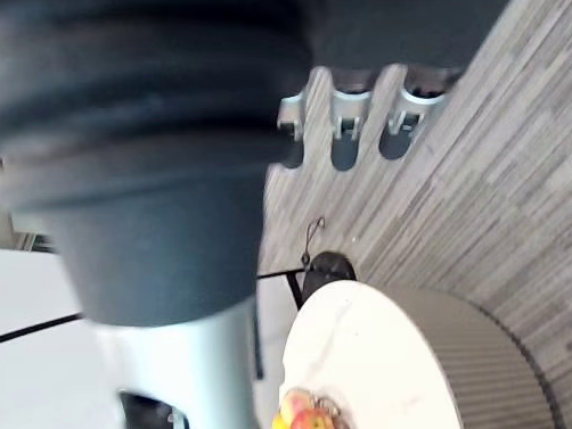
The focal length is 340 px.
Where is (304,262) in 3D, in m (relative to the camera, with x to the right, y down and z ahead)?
(0.081, 0.209, 1.478)

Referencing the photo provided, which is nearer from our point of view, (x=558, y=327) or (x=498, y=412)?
(x=498, y=412)

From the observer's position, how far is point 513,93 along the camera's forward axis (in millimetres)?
760

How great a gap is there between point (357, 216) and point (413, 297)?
0.57 m

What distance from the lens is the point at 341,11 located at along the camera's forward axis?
5.7 centimetres

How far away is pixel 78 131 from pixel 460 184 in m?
0.92

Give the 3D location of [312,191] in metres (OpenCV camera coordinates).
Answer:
(0.117, -0.099, 1.534)

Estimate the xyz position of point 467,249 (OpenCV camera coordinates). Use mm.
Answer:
(420, 82, 790)

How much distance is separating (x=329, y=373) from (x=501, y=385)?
333mm

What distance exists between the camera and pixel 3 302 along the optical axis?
0.99m

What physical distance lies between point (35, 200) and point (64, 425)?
1.04 metres

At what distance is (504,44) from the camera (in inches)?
31.43

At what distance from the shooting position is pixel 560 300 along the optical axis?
599 mm

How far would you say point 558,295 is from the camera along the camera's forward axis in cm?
60.3

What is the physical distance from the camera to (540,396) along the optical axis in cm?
55.5

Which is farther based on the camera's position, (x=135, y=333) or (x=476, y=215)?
(x=476, y=215)

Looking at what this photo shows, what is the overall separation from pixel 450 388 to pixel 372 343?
17.3 cm

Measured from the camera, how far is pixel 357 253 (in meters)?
1.16

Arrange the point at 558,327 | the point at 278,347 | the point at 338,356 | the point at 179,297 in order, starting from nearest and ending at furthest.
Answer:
the point at 179,297 → the point at 558,327 → the point at 338,356 → the point at 278,347

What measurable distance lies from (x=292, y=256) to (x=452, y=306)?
3.228ft

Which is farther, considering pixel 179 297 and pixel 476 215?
pixel 476 215

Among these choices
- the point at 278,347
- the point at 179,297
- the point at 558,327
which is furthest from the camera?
the point at 278,347

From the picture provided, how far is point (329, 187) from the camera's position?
1.40 metres
